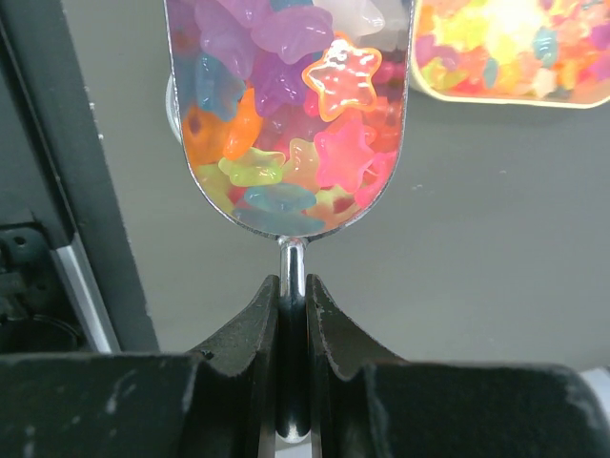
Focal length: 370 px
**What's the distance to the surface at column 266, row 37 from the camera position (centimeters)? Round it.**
10 cm

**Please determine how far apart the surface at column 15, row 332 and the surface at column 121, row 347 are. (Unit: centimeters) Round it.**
10 cm

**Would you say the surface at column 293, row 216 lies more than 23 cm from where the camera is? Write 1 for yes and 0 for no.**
0

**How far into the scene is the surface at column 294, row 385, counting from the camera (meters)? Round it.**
0.10 m

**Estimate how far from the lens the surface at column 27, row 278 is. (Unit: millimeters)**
271 mm

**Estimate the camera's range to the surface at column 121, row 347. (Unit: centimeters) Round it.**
35 cm

